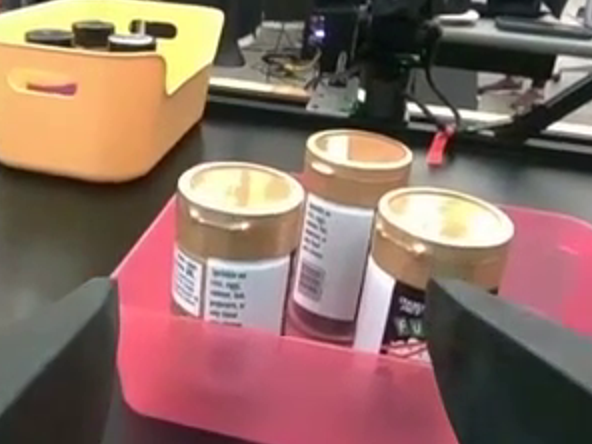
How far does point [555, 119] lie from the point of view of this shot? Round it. 73cm
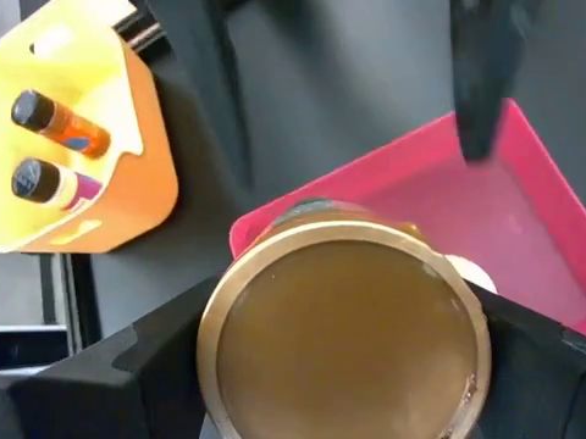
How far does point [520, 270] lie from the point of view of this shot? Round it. 32cm
